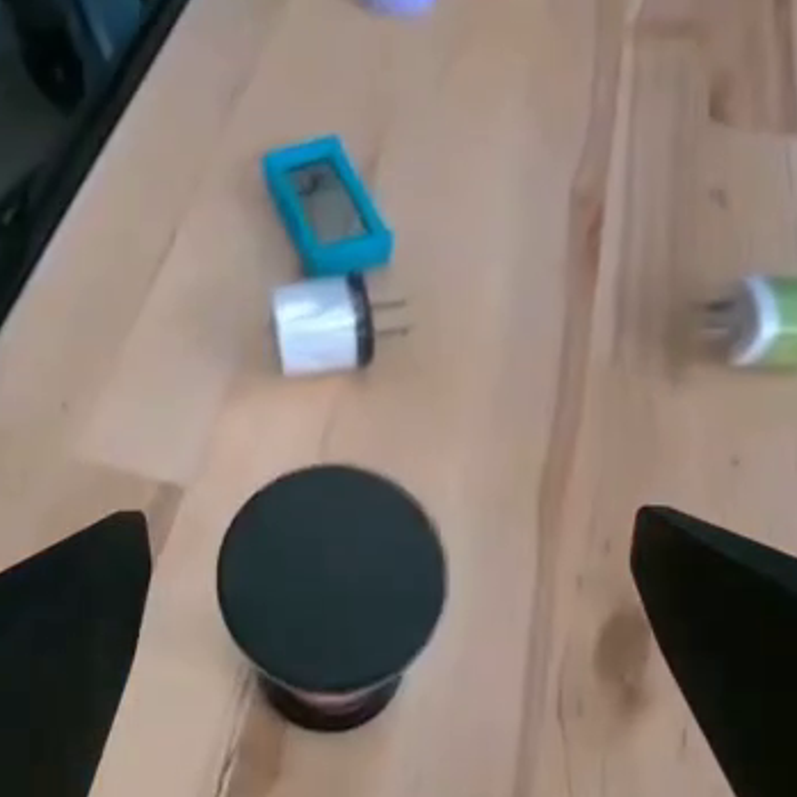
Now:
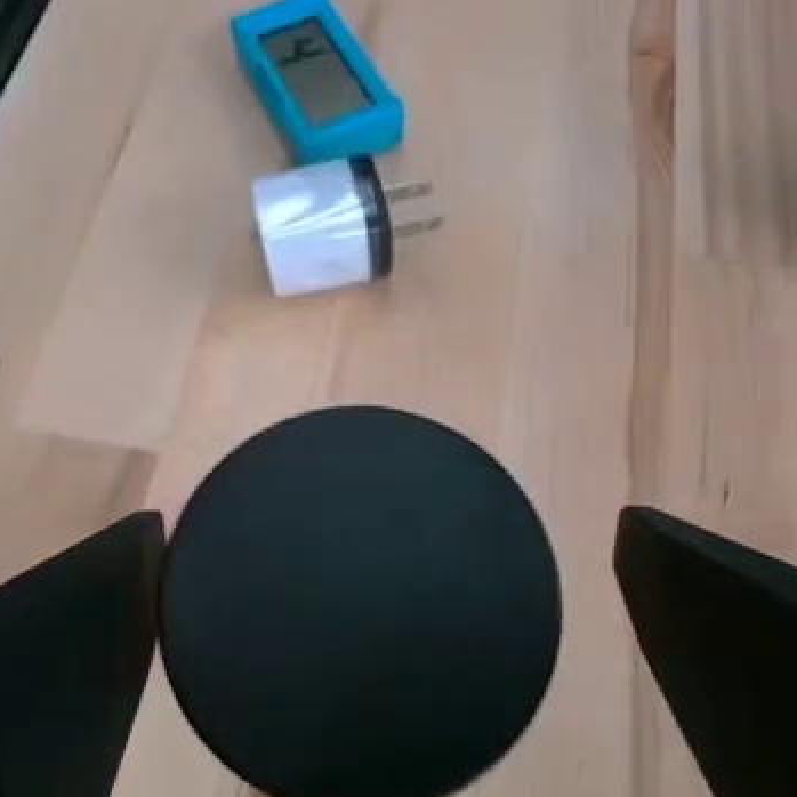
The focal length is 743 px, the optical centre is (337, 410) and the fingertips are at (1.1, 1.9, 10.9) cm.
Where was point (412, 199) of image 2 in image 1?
[391, 310]
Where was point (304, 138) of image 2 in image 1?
[314, 253]
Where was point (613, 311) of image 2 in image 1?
[537, 405]
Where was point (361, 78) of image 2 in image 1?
[363, 211]
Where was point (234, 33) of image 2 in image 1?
[265, 165]
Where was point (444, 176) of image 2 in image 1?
[417, 293]
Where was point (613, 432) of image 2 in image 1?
[528, 495]
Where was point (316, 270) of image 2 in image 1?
[316, 358]
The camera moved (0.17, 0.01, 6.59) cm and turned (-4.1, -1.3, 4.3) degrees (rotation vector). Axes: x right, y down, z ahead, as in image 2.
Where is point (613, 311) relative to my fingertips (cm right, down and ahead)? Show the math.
Match in image 1: (537, 405)
Lens distortion: small
With the camera's turn undone = (537, 405) rotated by (4.1, 1.3, -4.3) degrees = (553, 336)
Disparity in x = 553 − 613 = -60 px
Pixels from centre = 553 − 337 = 216 px
Depth = (focal length × move right − pixels from centre × move ahead) ÷ disparity = (743 × 0.17 − 216 × 6.59) ÷ (-60) = (126.31 − 1423.44) ÷ (-60) = -1297.13 ÷ (-60) = 21.6 cm
Right of the camera = (x − centre x) × depth ÷ focal length = (613 − 337) × 21.6 ÷ 743 = 8.0 cm
Down from the camera = (y − centre y) × depth ÷ focal length = (311 − 410) × 21.6 ÷ 743 = -2.9 cm
Offset = (right, down, depth) − fingertips = (8.0, -2.9, 21.6) − (1.1, 1.9, 10.9) = (6.9, -4.8, 10.7) cm
Is that point where the fingertips would close? no
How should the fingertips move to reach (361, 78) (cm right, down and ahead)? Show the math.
Match in image 1: (363, 211)
Lens distortion: small
With the camera's turn undone = (363, 211) rotated by (4.1, 1.3, -4.3) degrees = (363, 151)
Disparity in y = 151 − 78 = 73 px
Pixels from centre = 151 − 410 = -259 px
Depth = (focal length × move down − pixels from centre × move ahead) ÷ disparity = (743 × 0.01 − (-259) × 6.59) ÷ 73 = (7.43 − (-1706.81)) ÷ 73 = 1714.24 ÷ 73 = 23.5 cm
Right of the camera = (x − centre x) × depth ÷ focal length = (361 − 337) × 23.5 ÷ 743 = 0.8 cm
Down from the camera = (y − centre y) × depth ÷ focal length = (78 − 410) × 23.5 ÷ 743 = -10.5 cm
Offset = (right, down, depth) − fingertips = (0.8, -10.5, 23.5) − (1.1, 1.9, 10.9) = (-0.3, -12.4, 12.6) cm
Is that point where the fingertips would close? no
